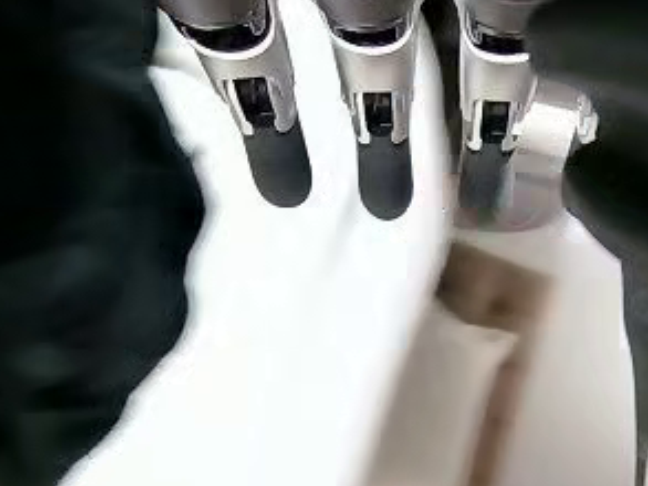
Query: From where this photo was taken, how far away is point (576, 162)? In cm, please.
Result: ~7.4 cm
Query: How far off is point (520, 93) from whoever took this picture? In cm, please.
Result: ~17.2 cm
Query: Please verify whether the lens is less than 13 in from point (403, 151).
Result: yes
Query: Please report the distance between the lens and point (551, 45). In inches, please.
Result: ~2.5 in
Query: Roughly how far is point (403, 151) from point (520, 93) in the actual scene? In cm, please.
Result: ~3.4 cm
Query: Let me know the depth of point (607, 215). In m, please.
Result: ~0.067 m
